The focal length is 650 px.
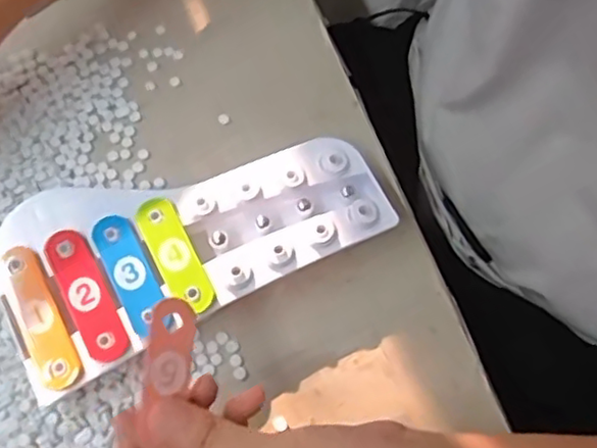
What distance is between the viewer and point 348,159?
39.6 centimetres

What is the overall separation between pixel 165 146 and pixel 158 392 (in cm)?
19.0

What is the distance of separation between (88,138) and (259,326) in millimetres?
169

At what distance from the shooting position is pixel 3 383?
1.257 feet

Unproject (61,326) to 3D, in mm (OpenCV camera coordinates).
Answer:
(-132, 57, 361)

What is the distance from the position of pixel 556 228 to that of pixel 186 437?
0.250m

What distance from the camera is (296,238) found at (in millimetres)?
381

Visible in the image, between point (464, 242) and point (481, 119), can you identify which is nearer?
point (481, 119)

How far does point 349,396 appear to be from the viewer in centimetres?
38.9

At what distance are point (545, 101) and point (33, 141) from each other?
319mm

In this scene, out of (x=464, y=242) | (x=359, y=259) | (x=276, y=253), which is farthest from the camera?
(x=464, y=242)

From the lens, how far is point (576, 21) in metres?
0.329

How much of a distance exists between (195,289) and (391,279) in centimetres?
12.5

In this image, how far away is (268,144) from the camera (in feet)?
1.431

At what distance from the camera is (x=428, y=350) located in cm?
39.9

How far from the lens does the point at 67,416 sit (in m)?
0.379

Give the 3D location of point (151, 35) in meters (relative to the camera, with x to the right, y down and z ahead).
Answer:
(-0.103, -0.132, 0.451)

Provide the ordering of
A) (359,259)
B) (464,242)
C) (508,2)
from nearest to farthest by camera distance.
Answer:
1. (508,2)
2. (359,259)
3. (464,242)

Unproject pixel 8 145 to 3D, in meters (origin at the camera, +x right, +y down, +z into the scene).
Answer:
(-0.190, -0.052, 0.423)

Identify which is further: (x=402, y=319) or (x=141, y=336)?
(x=402, y=319)

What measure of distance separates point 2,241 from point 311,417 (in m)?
0.208

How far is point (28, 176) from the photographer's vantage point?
41.9cm
